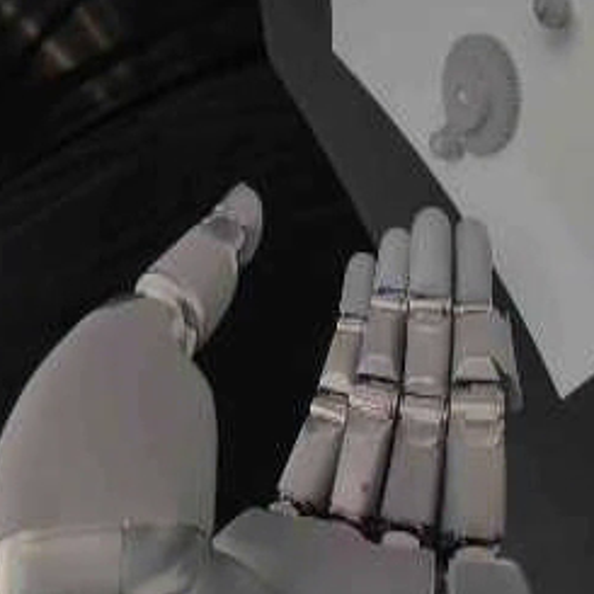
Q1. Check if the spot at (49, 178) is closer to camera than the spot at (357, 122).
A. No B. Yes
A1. A. No

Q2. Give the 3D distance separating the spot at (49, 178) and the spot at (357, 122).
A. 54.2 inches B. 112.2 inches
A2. A. 54.2 inches

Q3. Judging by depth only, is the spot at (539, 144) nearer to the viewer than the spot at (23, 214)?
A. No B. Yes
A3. B. Yes

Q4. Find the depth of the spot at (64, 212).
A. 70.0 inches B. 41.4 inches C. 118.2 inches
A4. B. 41.4 inches

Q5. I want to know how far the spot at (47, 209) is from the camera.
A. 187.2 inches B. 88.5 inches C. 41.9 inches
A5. C. 41.9 inches

